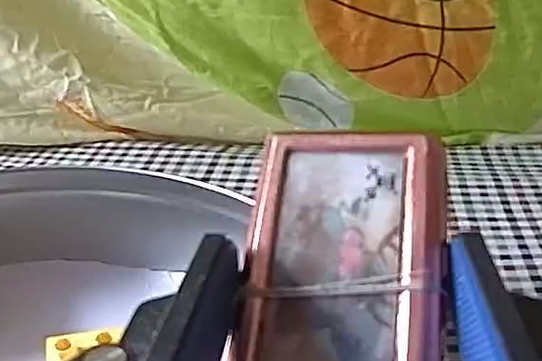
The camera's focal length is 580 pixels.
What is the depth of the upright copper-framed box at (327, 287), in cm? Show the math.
Physical size ≈ 4.0 cm
Endpoints: (248, 276), (442, 305)
Size in pixels = sqrt((442 - 248)^2 + (305 - 276)^2) = 196 px
Depth = focal length * physical size / size in pixels = 580 * 4.0 / 196 = 11.8 cm
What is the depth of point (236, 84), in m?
0.484
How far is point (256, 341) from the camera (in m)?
0.108
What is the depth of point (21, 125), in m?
0.477
